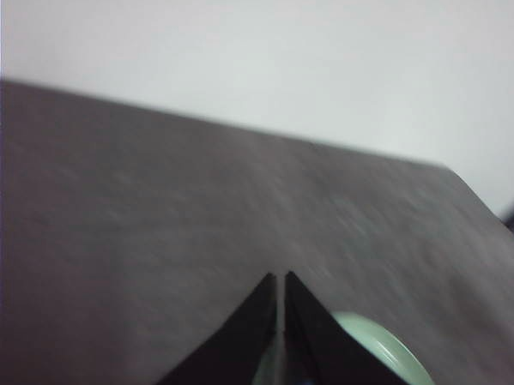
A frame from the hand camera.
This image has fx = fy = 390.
**Compute the up-down displacement of the plate at 386,352 from the gripper's pointing axis in the gripper's own frame. In inches, please. Just the number. Use signs: + is up.**
-11.9

**Along the line the hand is pointing, how far ahead of the fingertips does the plate at 386,352 lie (inches)? Just the number.**
11.6

**How far sideways must you move the gripper to be aligned with the plate at 386,352 (inches)? Just the number. Count right as positive.**
5.3

